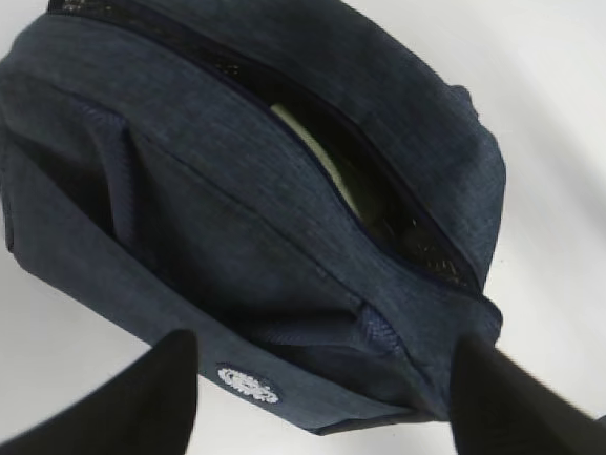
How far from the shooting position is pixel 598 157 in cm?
48.3

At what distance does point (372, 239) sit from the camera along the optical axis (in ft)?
0.624

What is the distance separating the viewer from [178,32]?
0.773 feet

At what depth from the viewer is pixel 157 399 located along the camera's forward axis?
0.092 metres

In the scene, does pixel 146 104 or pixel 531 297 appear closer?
pixel 146 104

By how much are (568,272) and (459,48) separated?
0.220 metres

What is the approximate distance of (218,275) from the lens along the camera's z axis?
0.698 feet

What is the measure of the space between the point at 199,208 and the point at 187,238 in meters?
0.024

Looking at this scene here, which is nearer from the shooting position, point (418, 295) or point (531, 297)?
point (418, 295)

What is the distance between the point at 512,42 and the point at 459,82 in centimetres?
8.3

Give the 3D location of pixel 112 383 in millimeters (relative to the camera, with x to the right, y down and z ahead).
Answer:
(-33, 27, 92)

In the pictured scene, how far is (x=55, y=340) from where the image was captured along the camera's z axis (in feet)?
1.032

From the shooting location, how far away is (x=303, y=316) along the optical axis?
0.203 metres

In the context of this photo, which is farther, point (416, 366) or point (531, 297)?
point (531, 297)

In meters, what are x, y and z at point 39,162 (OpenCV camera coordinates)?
(-0.109, -0.027, 0.218)

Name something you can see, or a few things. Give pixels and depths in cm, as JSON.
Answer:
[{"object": "bag", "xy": [242, 194], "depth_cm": 17.1}]

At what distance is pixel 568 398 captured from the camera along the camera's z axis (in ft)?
1.313

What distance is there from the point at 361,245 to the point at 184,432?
93mm
